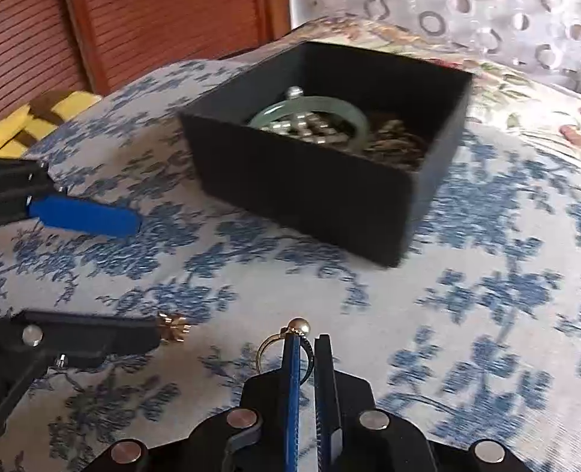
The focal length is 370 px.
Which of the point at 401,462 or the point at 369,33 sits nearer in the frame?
the point at 401,462

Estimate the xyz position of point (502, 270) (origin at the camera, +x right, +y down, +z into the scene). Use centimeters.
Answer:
(10.5, 1.6, 16.1)

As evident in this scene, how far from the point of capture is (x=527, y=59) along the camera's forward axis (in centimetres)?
147.2

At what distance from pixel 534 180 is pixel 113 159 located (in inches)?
12.16

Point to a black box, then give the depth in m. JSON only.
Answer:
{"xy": [308, 186], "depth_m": 0.162}

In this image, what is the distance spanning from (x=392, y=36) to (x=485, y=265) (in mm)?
1302

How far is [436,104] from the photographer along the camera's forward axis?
212mm

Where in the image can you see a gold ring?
(275, 340)

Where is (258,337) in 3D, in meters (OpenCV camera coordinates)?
(-0.014, 0.042, 0.151)

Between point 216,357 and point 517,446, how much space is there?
0.128 meters

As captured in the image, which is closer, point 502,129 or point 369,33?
point 502,129

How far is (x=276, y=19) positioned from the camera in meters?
1.311

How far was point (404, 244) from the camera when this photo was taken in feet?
0.512

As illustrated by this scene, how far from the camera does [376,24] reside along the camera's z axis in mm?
1238

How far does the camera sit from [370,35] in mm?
1178

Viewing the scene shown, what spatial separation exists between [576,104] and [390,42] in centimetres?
68.1

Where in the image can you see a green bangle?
(302, 106)

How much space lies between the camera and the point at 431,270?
0.547ft

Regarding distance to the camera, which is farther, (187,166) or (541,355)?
(187,166)

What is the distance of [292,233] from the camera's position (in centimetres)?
19.1
